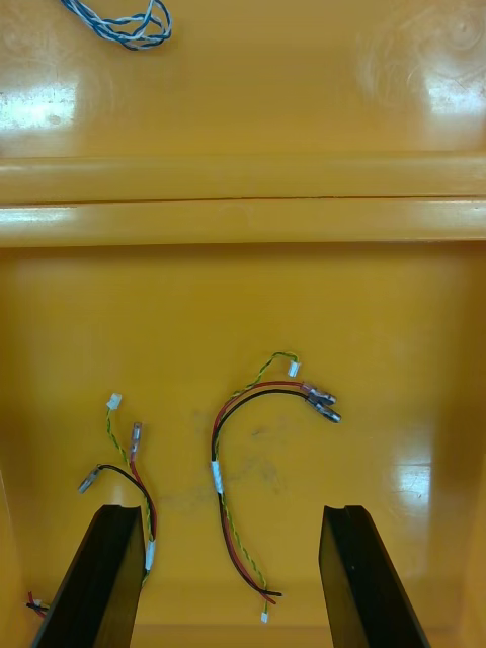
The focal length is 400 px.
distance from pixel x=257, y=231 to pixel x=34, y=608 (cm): 30.1
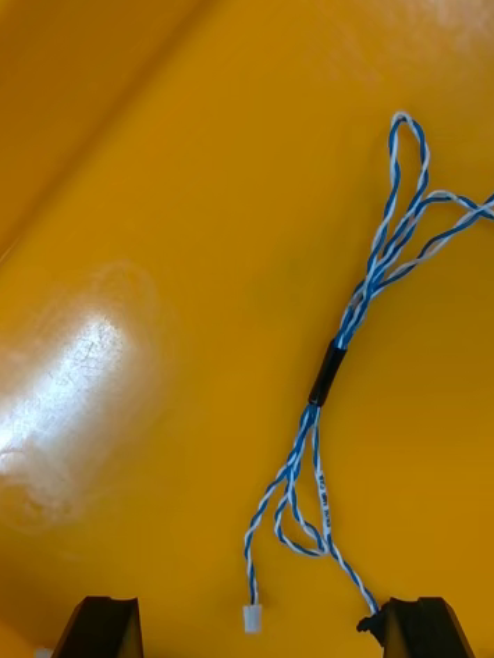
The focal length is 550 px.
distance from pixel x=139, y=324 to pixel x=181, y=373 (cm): 1.9
